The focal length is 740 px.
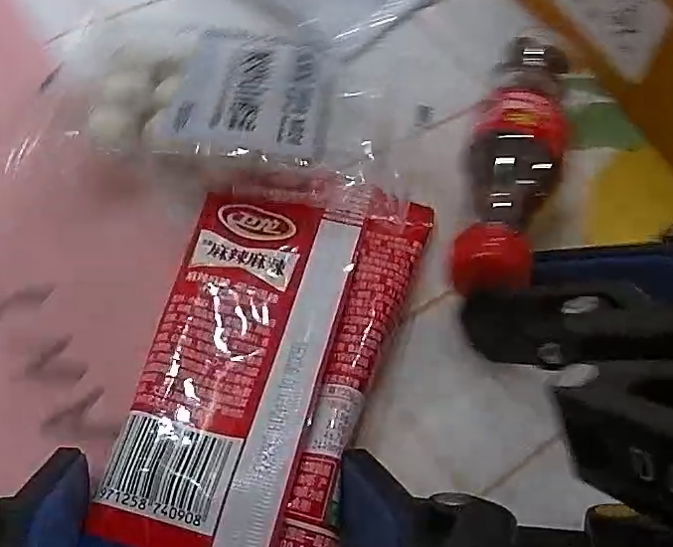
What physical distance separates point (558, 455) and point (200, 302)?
3.72 inches

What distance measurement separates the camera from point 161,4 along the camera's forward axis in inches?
9.37

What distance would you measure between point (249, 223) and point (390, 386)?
52 millimetres

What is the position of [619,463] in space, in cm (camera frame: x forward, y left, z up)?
(9.6, -4.0, -2.6)

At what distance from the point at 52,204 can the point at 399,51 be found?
12.4 centimetres

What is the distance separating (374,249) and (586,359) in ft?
0.240

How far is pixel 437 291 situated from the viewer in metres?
0.193

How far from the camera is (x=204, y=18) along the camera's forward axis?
236 mm

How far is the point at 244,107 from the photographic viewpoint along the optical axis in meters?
0.192

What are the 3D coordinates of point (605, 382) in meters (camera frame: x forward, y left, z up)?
(0.103, -0.040, -0.015)

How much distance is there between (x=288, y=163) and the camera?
184 mm

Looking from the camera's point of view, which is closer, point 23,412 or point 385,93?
point 23,412

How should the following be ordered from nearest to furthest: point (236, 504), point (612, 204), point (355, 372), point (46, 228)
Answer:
point (236, 504), point (355, 372), point (46, 228), point (612, 204)

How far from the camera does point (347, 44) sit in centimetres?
23.8

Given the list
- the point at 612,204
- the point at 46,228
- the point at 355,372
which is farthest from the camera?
the point at 612,204

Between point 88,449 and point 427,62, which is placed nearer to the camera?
point 88,449

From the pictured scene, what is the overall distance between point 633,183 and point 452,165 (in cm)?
6.3

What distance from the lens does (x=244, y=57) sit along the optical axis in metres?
0.203

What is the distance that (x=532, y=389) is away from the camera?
0.598 feet

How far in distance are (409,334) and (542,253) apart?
41 mm

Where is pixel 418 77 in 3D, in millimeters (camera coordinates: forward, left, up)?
(235, -28, 64)

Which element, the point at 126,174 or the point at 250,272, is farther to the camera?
the point at 126,174

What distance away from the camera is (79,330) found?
0.171 meters
